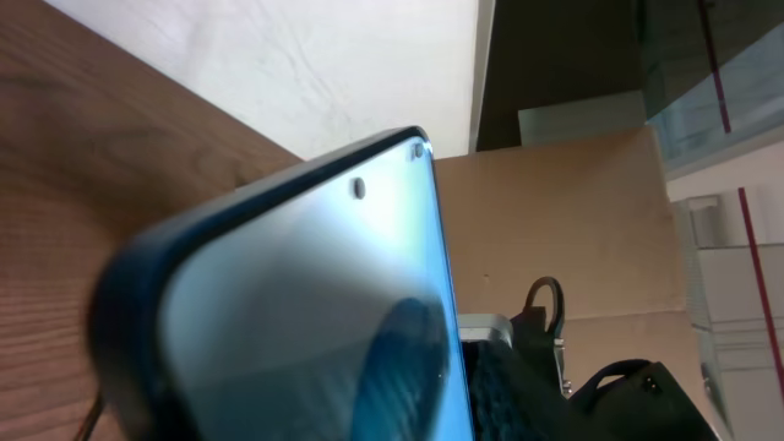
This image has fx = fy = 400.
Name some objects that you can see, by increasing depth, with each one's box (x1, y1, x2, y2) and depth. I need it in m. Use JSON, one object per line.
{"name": "black bag", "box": [570, 360, 718, 441], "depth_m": 0.206}
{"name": "brown cardboard box", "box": [436, 127, 708, 414], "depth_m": 0.868}

